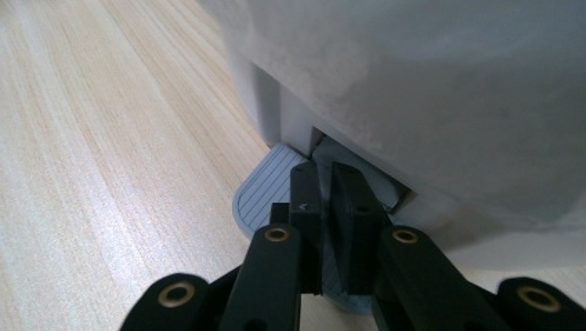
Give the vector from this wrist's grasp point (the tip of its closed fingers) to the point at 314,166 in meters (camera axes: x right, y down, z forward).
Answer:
(-0.002, -0.006, -0.019)

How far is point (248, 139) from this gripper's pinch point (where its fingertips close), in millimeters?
42

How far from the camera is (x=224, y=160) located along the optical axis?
132mm

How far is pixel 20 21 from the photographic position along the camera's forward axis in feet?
0.532

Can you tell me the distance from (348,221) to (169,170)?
8.8cm

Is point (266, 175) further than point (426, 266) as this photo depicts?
Yes

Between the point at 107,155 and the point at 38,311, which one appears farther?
the point at 107,155

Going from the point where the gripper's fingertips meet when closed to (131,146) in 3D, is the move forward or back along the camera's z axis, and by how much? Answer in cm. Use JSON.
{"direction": "forward", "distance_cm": 2.1}

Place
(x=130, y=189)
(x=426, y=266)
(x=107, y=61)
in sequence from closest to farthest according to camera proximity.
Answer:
1. (x=426, y=266)
2. (x=130, y=189)
3. (x=107, y=61)

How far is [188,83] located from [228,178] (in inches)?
2.23

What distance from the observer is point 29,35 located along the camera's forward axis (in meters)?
0.158

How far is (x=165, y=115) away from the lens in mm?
141

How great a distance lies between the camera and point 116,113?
0.459 feet

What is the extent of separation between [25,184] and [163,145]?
5.6cm

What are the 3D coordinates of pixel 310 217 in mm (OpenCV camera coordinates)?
(4, 12, 71)

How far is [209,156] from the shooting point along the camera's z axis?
0.133 m

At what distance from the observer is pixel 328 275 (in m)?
0.091

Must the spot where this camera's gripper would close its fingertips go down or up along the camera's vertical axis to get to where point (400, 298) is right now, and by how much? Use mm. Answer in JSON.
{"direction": "down", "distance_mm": 19}

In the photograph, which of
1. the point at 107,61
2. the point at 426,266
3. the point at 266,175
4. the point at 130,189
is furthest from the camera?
the point at 107,61

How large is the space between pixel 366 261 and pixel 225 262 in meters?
0.061

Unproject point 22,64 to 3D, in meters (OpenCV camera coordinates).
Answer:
(-0.135, -0.051, 0.150)

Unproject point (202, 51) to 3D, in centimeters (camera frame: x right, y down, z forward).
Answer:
(-4.8, -6.0, 15.9)

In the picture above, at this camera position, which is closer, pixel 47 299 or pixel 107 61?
pixel 47 299

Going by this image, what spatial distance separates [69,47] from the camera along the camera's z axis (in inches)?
6.15

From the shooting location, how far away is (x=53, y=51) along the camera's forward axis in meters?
0.154

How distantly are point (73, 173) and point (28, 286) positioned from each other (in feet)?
0.146
